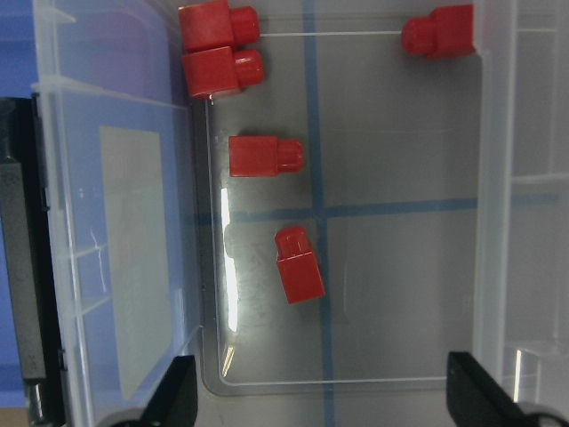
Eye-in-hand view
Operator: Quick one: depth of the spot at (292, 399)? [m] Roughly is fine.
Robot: 0.39 m.
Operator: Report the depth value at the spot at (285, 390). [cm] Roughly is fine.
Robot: 38 cm.
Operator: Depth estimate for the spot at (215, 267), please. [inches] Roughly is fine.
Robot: 14 in.
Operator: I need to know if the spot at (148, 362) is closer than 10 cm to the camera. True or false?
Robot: False.
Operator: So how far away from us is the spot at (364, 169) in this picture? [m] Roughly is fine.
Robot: 0.35 m.
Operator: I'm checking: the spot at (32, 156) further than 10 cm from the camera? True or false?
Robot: True.
